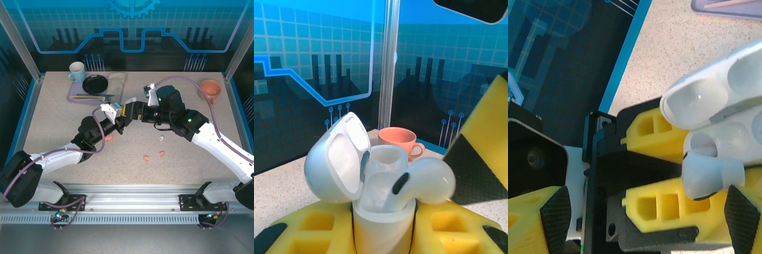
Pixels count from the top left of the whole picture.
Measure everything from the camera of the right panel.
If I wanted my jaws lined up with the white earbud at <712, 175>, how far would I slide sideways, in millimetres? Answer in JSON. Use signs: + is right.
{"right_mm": 24}

